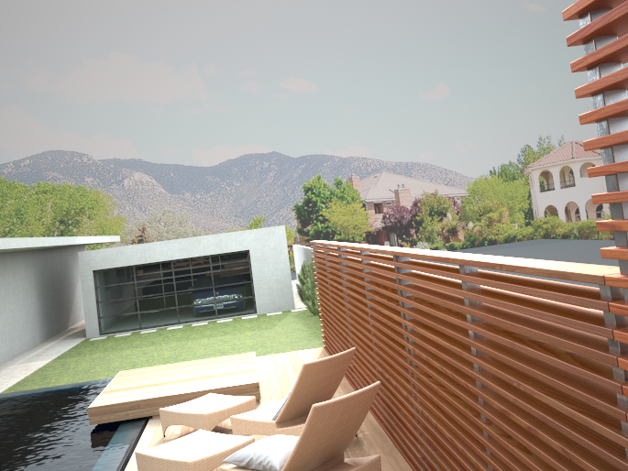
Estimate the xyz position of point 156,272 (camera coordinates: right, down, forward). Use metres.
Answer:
(-5.19, 1.20, 26.98)

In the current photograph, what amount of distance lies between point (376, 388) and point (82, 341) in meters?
21.5

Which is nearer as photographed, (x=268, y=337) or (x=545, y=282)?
(x=545, y=282)

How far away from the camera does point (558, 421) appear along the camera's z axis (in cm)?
324

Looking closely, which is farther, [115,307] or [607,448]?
[115,307]

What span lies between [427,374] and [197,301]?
21877 mm

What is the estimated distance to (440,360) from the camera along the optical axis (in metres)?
5.27

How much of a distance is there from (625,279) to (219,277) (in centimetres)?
2510

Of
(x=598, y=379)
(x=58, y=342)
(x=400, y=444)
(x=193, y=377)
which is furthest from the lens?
(x=58, y=342)

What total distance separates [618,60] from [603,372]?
1.06m

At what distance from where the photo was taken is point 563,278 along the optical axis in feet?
9.58

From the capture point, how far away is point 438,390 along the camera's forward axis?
5248mm

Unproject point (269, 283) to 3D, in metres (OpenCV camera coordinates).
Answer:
(-1.46, 1.57, 27.17)

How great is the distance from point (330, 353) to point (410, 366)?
6.59 m

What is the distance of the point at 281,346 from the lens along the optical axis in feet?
61.1

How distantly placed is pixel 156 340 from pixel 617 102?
2199cm

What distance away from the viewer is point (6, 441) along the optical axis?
9667mm

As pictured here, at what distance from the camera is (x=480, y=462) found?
455 cm

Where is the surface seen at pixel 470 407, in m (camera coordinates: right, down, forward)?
(0.88, 0.96, 4.70)

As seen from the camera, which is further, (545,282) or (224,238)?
(224,238)

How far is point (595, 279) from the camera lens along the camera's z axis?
2651mm

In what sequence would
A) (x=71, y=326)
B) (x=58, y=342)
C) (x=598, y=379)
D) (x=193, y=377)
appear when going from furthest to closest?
(x=71, y=326) > (x=58, y=342) > (x=193, y=377) > (x=598, y=379)

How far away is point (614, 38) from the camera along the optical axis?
2.47 metres
